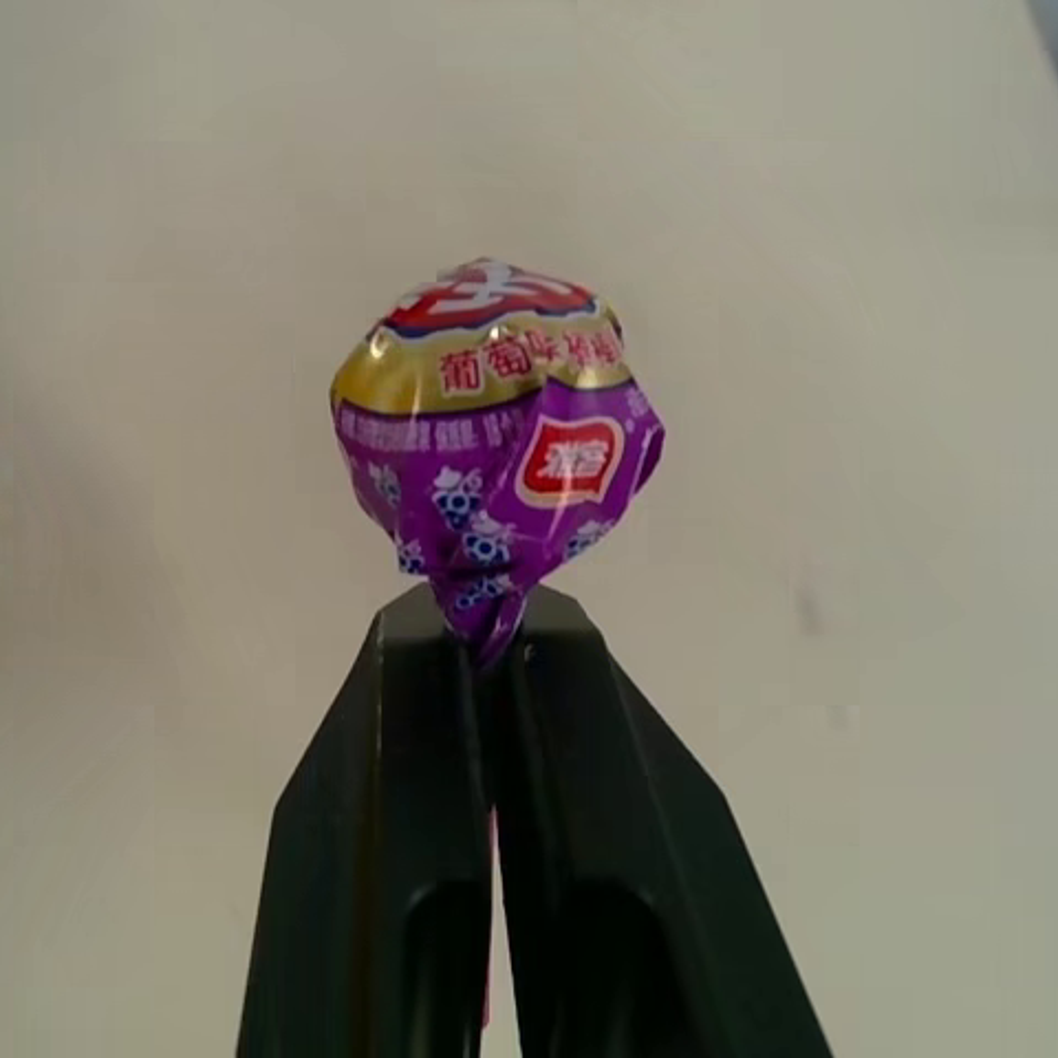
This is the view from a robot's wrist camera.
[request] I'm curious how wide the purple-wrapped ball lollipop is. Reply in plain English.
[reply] 0.031 m, roughly.
